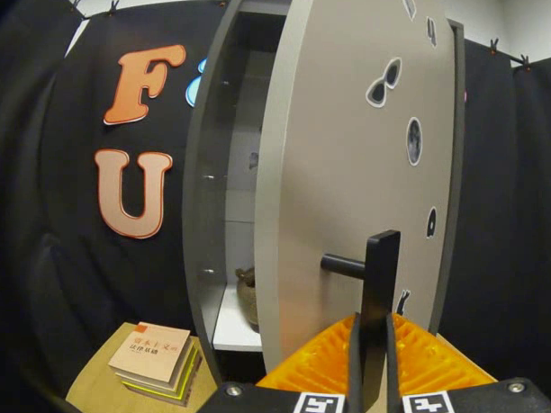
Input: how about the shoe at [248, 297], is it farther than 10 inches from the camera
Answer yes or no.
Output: Yes
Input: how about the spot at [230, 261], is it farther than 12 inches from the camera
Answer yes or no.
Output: Yes
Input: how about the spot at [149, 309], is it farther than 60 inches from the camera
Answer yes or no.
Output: No
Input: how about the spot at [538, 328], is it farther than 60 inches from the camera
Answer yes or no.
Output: No
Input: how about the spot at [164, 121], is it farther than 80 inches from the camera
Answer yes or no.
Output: No
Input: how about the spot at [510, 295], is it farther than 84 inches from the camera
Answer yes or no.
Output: No
